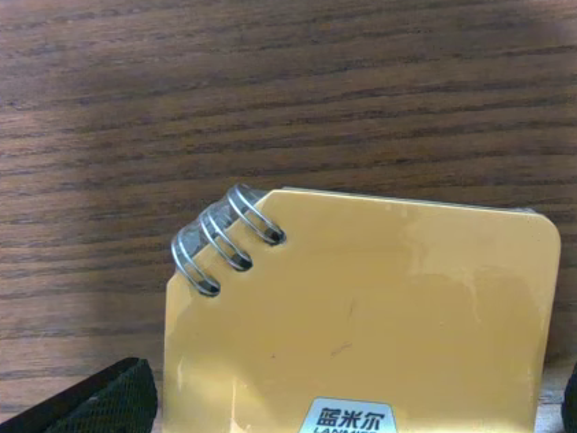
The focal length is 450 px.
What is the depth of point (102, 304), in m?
0.11
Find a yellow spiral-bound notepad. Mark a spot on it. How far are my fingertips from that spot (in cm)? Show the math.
Where the fingertips would meet: at (351, 384), depth ~ 9.5 cm
Yellow spiral-bound notepad: at (359, 303), depth ~ 9.0 cm
Forward = object depth - fingertip depth = 9.0 - 9.5 = -0.5 cm
Right of the fingertips ~ 0.2 cm
Down from the fingertips ~ -1.8 cm
Total distance = sqrt(forward**2 + right**2 + down**2) = sqrt((-0.5)**2 + 0.2**2 + (-1.8)**2) = 1.9 cm
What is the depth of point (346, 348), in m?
0.09
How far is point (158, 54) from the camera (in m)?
0.10
